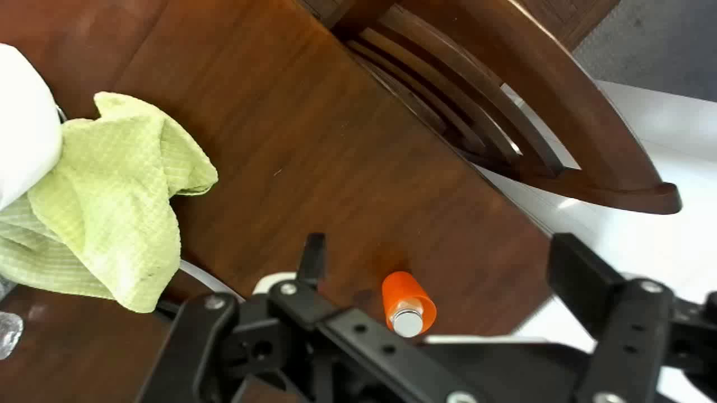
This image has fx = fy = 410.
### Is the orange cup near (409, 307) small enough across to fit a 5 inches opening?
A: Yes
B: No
A

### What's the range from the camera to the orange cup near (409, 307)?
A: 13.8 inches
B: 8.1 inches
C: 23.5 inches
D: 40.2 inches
C

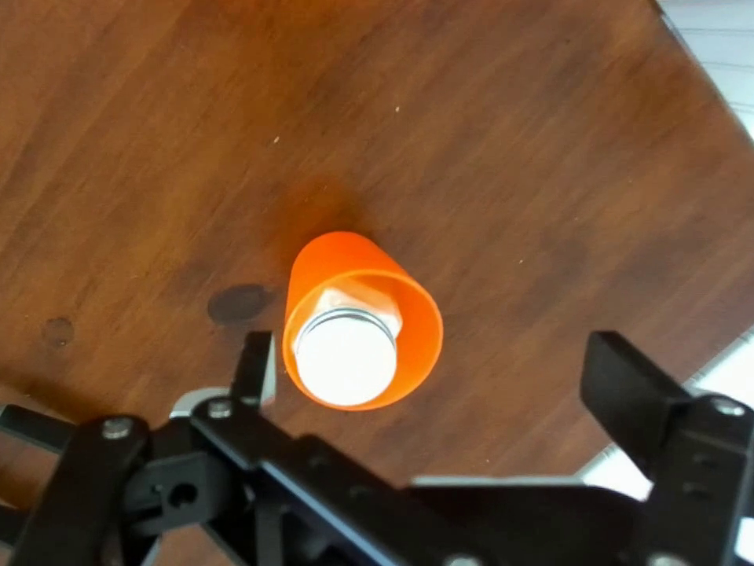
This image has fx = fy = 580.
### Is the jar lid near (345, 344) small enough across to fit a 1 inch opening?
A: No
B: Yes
A

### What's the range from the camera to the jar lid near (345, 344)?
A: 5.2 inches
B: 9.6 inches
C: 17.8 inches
B

